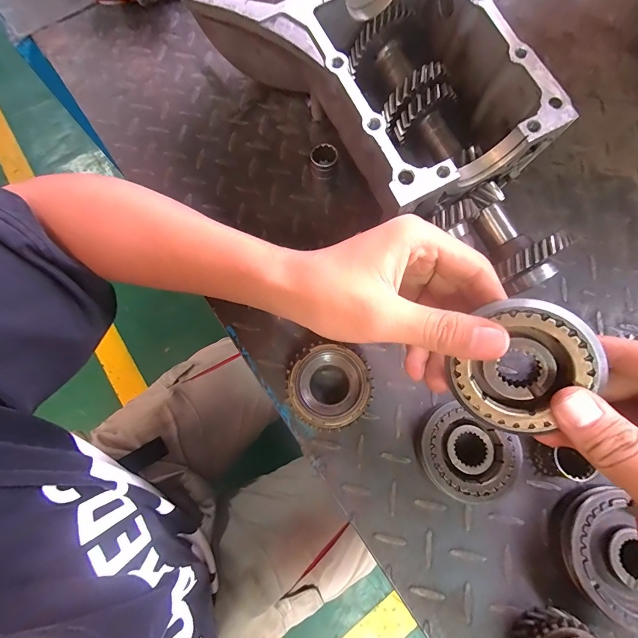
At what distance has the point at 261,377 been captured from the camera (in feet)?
0.900

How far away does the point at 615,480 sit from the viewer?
133 millimetres

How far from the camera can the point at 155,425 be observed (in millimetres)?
526

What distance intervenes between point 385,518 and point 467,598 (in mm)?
72

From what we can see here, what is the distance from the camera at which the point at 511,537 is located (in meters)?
0.237

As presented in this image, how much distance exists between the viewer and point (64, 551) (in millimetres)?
203

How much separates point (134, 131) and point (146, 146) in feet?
0.089

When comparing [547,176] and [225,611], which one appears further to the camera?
[225,611]

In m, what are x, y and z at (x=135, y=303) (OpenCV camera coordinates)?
(-0.572, -0.049, 1.009)

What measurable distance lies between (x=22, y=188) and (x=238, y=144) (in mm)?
192

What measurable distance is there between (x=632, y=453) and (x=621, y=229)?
27.5 centimetres

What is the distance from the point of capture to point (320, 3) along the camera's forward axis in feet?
0.749

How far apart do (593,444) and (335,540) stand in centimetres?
42.5

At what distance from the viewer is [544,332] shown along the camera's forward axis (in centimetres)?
15.6

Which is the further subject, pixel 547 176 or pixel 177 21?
pixel 177 21

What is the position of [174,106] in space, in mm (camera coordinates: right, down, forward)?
(-160, -235, 357)

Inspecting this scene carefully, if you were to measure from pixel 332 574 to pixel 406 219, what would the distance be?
0.505 m

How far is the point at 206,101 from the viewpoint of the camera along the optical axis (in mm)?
359

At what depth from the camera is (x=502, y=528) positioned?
238 mm

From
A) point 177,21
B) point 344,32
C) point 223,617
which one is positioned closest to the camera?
point 344,32

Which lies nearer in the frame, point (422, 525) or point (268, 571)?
point (422, 525)

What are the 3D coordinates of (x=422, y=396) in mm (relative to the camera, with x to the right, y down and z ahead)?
(85, 64, 266)

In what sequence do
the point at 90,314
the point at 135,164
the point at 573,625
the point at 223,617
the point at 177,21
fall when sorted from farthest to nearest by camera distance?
the point at 223,617, the point at 177,21, the point at 135,164, the point at 90,314, the point at 573,625
